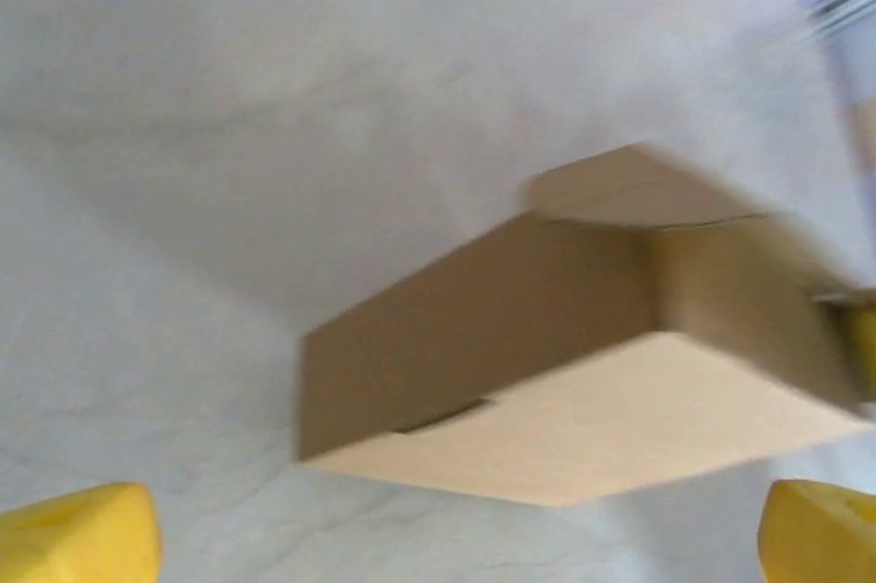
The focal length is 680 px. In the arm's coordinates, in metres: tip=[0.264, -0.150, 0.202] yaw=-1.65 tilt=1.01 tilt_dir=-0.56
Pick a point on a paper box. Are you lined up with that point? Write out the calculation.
Paper box: pixel (564, 363)
Going straight down, the gripper lands at: (131, 533)
Offset right in the image ≈ 0.061 m
Offset up in the image ≈ 0.038 m
Image right, in the arm's axes = (cos(yaw), sin(yaw)) = (cos(-1.65), sin(-1.65)) = (-0.079, -0.997)
Image up, in the arm's axes = (-sin(yaw), cos(yaw)) = (0.997, -0.079)
Move = offset right × image right + offset up × image up = 0.061 × (-0.079, -0.997) + 0.038 × (0.997, -0.079) = (0.033, -0.064) m
Goal = tip + move = (0.264, -0.150) + (0.033, -0.064) = (0.297, -0.214) m
Distance to move = √(0.033² + (-0.064)²) = 0.072 m
Lined up (within 0.02 m)? 0.072 ≥ 0.02, so no
